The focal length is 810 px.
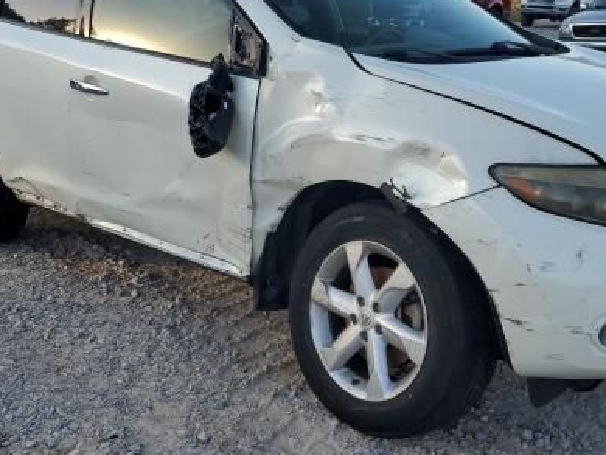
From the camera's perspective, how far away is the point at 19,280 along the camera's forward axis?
4.13 meters

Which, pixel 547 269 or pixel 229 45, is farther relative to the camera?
pixel 229 45

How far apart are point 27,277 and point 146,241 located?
1.05 m

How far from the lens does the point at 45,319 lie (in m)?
3.69

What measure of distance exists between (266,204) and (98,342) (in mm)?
1091

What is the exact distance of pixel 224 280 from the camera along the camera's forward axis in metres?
4.07

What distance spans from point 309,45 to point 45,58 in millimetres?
1509

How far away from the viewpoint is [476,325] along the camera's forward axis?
238 cm

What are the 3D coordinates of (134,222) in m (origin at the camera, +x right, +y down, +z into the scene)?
(-0.71, -0.02, 3.45)

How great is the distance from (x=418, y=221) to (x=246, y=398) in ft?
3.36

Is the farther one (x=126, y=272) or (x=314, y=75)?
(x=126, y=272)

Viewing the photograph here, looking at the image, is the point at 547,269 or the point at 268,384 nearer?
the point at 547,269

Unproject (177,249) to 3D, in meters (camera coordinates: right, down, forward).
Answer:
(-0.50, 0.09, 3.29)

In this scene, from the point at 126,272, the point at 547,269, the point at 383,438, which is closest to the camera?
the point at 547,269

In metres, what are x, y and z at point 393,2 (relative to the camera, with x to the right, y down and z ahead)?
(0.39, -0.97, 3.43)

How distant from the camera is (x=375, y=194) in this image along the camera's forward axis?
262cm

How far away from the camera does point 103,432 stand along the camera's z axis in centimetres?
281

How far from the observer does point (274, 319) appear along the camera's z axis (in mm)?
3635

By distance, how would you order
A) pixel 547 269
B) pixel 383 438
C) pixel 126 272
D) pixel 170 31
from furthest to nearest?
1. pixel 126 272
2. pixel 170 31
3. pixel 383 438
4. pixel 547 269

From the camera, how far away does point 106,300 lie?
3876 mm

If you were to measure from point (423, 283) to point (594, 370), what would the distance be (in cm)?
55

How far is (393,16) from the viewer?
3324 mm

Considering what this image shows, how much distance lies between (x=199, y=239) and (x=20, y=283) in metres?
1.37
